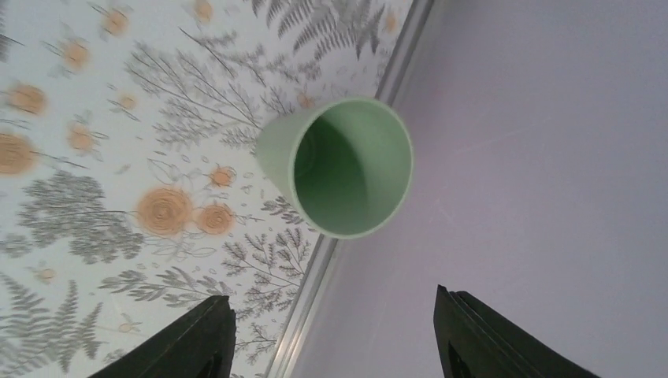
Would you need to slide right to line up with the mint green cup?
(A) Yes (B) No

B

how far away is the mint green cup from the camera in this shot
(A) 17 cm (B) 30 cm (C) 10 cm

B

